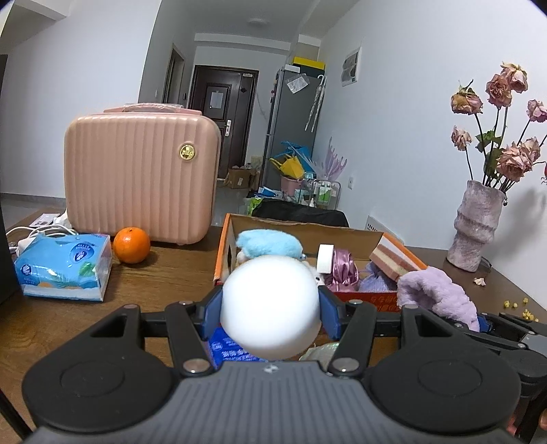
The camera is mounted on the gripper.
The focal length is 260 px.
- the spot at pixel (x=101, y=207) observed depth: 39 cm
- depth to the spot at pixel (x=354, y=32): 181 cm
- lens-to-spot at pixel (x=371, y=104) distance: 159 cm
- distance from camera to the spot at pixel (x=251, y=68): 394 cm
- Euclidean distance the spot at pixel (x=278, y=246) to the spot at pixel (x=101, y=207): 34 cm
